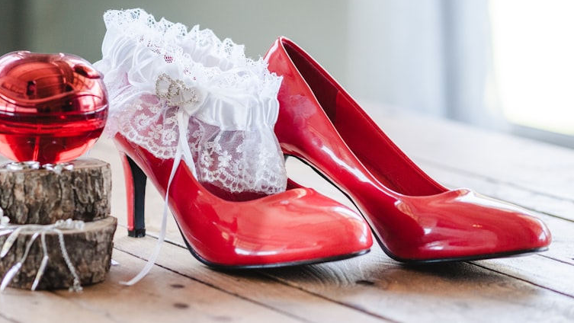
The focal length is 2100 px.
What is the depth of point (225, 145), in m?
1.218
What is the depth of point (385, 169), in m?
1.231
